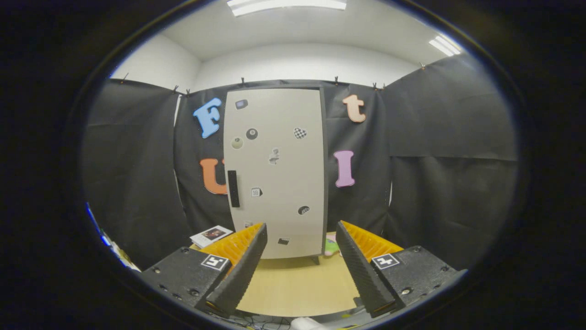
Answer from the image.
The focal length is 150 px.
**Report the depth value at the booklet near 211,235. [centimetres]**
68.3 centimetres.

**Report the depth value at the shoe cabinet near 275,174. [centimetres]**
43.5 centimetres.

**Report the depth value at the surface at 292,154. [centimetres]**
43.9 centimetres.

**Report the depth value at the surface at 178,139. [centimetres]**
89.4 centimetres.

